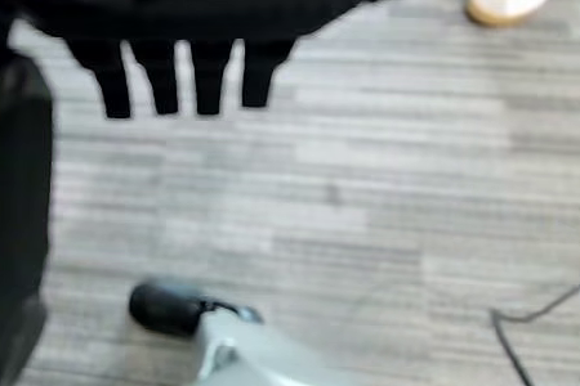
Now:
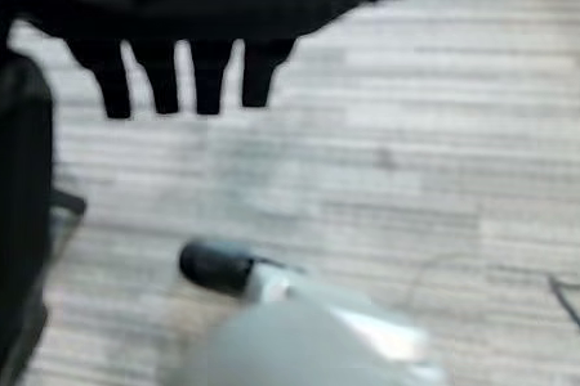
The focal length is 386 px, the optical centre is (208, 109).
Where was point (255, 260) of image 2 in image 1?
[207, 303]
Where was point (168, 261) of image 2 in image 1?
[117, 304]
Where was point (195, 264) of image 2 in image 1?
[145, 307]
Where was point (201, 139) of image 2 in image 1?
[156, 173]
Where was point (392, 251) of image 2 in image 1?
[340, 289]
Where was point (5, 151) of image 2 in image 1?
on the gripper
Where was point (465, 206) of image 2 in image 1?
[408, 242]
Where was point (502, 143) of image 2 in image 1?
[440, 181]
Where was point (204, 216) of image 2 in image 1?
[155, 255]
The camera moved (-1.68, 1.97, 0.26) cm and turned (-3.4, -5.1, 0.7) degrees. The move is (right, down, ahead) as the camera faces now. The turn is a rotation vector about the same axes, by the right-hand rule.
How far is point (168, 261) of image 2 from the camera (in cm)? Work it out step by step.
In image 1: (117, 304)
Lens distortion: small
Corrected for the turn = (117, 304) rotated by (3.4, 5.1, -0.7) degrees = (157, 274)
Shift in y = 274 - 261 = 13 px
Pixels from centre = 274 - 109 = 165 px
Depth = (focal length * move down - pixels from centre * move ahead) / shift = (386 * 1.97 - 165 * 0.26) / 13 = (760.42 - 42.9) / 13 = 717.52 / 13 = 55.2 cm
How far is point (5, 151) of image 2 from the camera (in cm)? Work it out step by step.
In image 1: it moves with the camera, so can't triangulate
Depth by eye ≈ 6.6 cm
